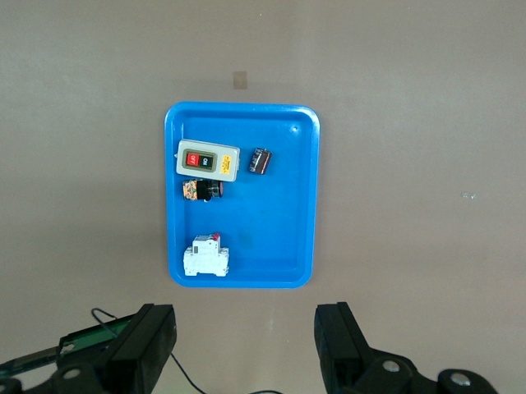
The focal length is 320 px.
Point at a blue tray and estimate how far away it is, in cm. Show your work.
Position in the image: (264, 215)
Edges: (240, 286), (242, 103)
Apparent size = √((242 − 240)² + (286 − 103)²) = 183 px
Physical size ≈ 32.7 cm
Depth = focal length × physical size ÷ apparent size = 320 × 32.7 ÷ 183 = 57.2 cm
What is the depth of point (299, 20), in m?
0.535
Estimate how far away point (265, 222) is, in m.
0.600
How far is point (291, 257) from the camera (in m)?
0.615
